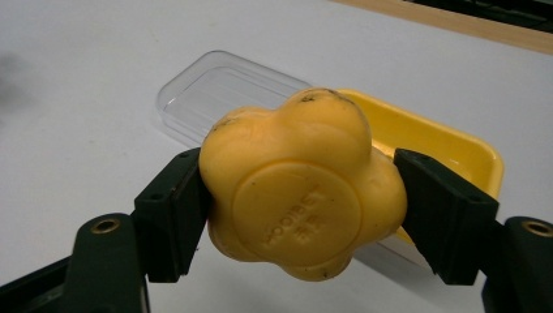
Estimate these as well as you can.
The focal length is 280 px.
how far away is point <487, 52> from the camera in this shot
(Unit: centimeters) Close to 30.7 cm.
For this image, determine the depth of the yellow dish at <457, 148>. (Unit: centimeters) The camera is 19.8 cm from the yellow dish at <457, 148>.
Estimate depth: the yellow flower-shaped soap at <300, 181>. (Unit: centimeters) Close to 7.2 cm.
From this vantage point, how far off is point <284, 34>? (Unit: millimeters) Roughly 334 mm.
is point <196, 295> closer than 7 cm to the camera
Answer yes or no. no
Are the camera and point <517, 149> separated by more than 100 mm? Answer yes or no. yes
